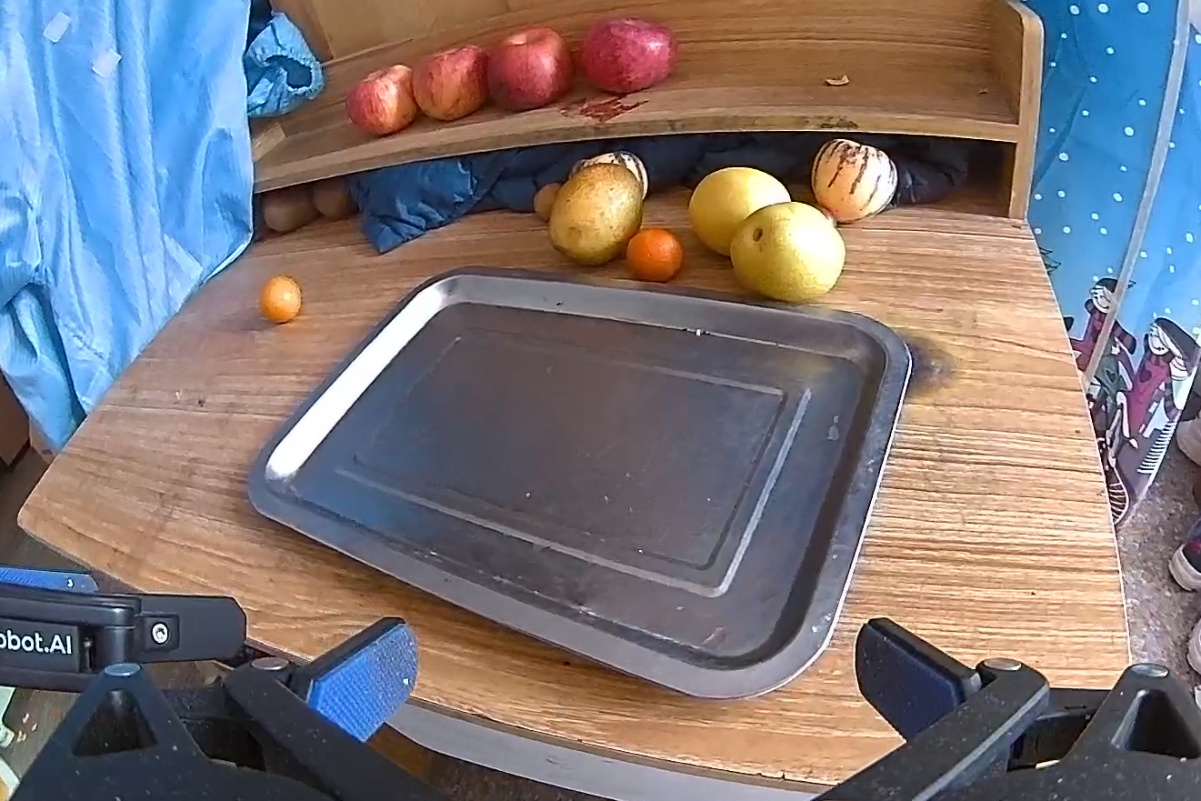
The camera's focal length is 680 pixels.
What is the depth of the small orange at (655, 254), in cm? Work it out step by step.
Real size: about 3.3 cm
Opposite edges: (625, 254), (682, 254)
Size in pixels = 682 - 625 = 57 px
Depth = focal length * real size / size in pixels = 680 * 3.3 / 57 = 39.4 cm
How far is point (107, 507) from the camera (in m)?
0.356
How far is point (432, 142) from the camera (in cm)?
46.2
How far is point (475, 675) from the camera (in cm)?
24.2
